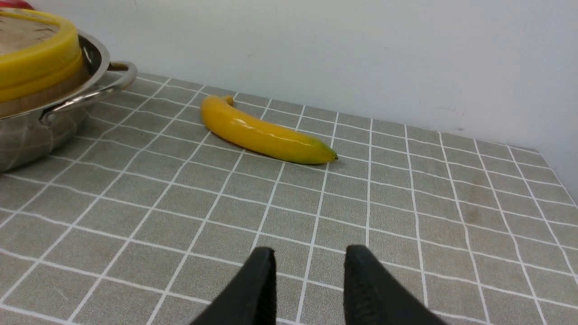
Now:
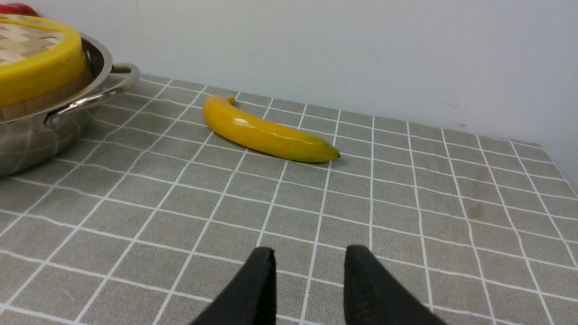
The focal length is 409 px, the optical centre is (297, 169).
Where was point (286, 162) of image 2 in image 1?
[283, 163]
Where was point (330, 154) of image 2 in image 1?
[327, 156]
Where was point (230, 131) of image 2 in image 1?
[228, 131]
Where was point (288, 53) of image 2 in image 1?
[287, 54]
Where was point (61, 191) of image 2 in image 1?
[56, 188]
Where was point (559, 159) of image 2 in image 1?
[556, 165]
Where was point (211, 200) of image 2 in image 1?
[207, 200]
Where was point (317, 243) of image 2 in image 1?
[313, 245]
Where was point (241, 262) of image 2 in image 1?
[236, 263]
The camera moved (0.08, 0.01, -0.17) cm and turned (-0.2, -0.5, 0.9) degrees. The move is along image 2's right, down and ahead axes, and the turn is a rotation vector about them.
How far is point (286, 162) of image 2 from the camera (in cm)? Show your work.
Match in image 1: (283, 163)
Lens distortion: small
Corrected for the turn = (283, 163) rotated by (0.2, 0.5, -0.9) degrees = (286, 162)
Parallax in x = 286 − 286 = 0 px, too small to triangulate
Estimated depth ≈ 47.0 cm
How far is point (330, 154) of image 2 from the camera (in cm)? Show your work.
Match in image 1: (327, 156)
Lens distortion: small
Corrected for the turn = (327, 156) rotated by (0.2, 0.5, -0.9) degrees = (330, 154)
Parallax in x = 330 − 330 = 0 px, too small to triangulate
Estimated depth ≈ 46.5 cm
